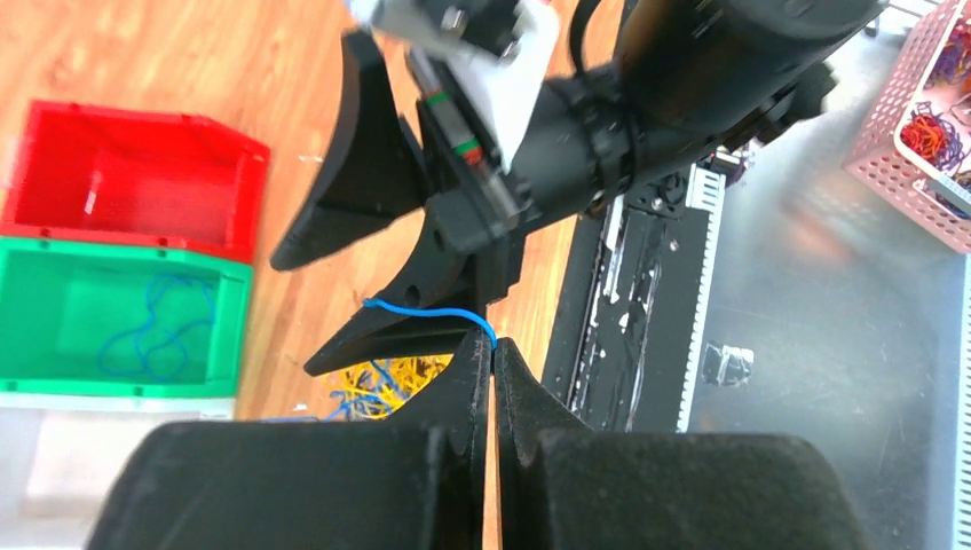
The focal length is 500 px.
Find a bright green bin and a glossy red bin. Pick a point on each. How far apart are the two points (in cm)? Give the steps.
Bright green bin: pixel (79, 287), depth ≈ 46.0 cm
Glossy red bin: pixel (133, 178), depth ≈ 48.5 cm
Difference in the image plane ≈ 11.2 cm
Depth difference = 48.5 - 46.0 = 2.5 cm
Distance = sqrt(difference in the image plane^2 + depth difference^2) = sqrt(11.2^2 + 2.5^2) = 11.5 cm
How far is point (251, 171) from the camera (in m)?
0.468
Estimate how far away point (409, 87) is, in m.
0.513
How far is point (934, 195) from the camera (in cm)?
56.0
